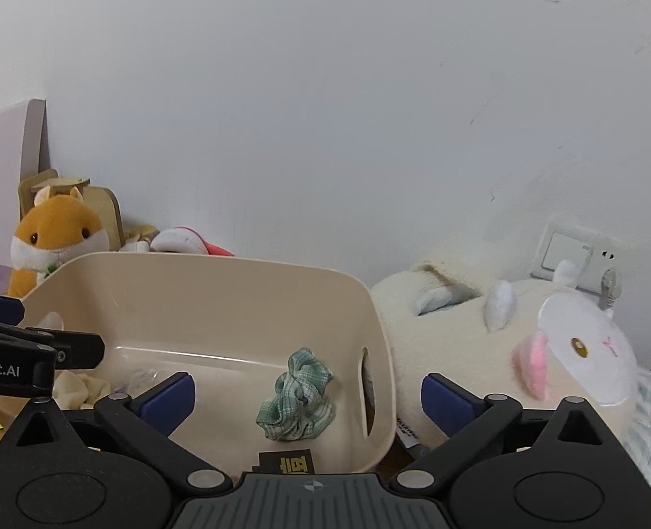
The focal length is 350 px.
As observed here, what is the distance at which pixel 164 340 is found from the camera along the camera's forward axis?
0.35 m

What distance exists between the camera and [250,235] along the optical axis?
0.48m

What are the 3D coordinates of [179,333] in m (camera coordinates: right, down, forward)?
(-0.153, 0.070, 0.346)

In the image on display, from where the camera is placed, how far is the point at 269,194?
17.76 inches

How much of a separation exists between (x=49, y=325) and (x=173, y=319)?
13.1 cm

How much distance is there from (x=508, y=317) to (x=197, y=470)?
24.2 cm

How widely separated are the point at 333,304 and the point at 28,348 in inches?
9.87

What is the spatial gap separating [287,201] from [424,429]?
1.055 ft

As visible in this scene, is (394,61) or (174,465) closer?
(174,465)

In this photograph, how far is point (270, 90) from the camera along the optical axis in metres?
0.39

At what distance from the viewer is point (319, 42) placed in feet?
1.17

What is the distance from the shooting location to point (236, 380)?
13.14 inches

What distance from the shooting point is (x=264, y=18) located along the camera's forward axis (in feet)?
1.14

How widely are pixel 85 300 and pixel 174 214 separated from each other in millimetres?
209

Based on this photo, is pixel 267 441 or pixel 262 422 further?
pixel 267 441

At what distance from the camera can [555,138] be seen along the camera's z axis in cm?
35.5

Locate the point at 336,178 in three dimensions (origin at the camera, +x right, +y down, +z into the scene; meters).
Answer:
(0.014, -0.105, 0.430)

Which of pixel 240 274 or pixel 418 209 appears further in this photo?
pixel 418 209

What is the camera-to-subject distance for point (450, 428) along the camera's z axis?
10.6 cm

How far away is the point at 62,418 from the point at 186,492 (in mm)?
43

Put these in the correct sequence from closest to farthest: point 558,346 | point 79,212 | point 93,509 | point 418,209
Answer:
point 93,509 < point 558,346 < point 79,212 < point 418,209

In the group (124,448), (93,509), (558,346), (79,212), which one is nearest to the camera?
(93,509)

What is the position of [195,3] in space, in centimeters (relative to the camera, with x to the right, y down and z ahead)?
(-16.1, -34.0, 34.3)
